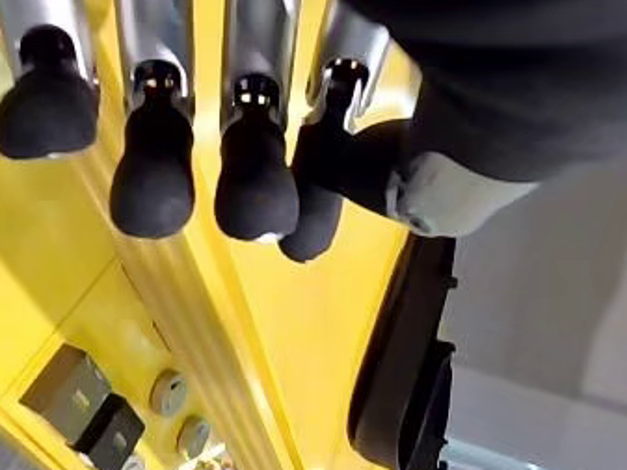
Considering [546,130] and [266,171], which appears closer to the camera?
[546,130]

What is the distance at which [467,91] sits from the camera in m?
0.075

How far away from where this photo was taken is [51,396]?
0.783 m

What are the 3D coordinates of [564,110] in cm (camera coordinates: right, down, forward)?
(2.9, -1.5, 7.2)

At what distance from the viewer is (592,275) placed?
1238 mm

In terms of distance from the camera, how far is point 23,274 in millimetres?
728

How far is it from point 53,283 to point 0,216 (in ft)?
0.443

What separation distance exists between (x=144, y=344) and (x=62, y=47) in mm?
925

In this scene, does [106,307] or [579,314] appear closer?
[106,307]

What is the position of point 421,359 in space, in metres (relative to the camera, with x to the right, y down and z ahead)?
(0.096, 0.113, 0.551)

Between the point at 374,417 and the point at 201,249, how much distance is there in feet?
1.096

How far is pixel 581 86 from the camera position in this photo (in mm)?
68

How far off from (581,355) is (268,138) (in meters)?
1.454

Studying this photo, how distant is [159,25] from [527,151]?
0.227ft

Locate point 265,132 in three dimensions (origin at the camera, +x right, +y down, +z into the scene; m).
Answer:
(-0.010, -0.020, 0.114)

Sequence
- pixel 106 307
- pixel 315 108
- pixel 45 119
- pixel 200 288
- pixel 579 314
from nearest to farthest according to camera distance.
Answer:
1. pixel 45 119
2. pixel 315 108
3. pixel 200 288
4. pixel 106 307
5. pixel 579 314

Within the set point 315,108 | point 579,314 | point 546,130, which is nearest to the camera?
point 546,130

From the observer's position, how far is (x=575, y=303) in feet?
4.285

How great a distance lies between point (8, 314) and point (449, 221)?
752mm

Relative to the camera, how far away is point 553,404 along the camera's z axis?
1.566m

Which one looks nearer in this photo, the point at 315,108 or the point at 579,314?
the point at 315,108

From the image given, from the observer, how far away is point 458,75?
73 mm

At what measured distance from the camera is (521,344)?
4.836 ft
